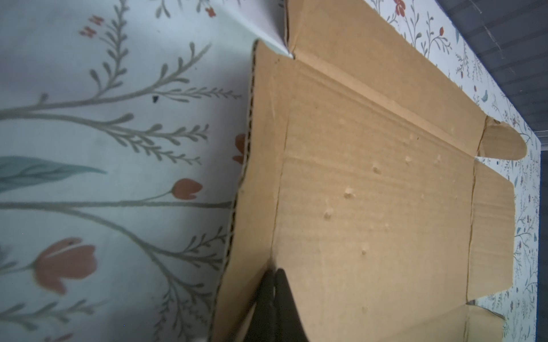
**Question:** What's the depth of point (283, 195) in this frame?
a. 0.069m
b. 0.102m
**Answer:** b

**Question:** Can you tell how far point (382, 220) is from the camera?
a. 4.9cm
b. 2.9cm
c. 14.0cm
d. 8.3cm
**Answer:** c

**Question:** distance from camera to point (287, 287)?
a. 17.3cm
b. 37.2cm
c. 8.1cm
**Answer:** c

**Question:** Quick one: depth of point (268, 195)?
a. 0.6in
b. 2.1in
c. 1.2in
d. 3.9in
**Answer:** d

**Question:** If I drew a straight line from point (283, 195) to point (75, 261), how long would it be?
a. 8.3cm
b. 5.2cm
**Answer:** a

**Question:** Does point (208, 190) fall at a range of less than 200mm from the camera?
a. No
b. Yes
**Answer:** b

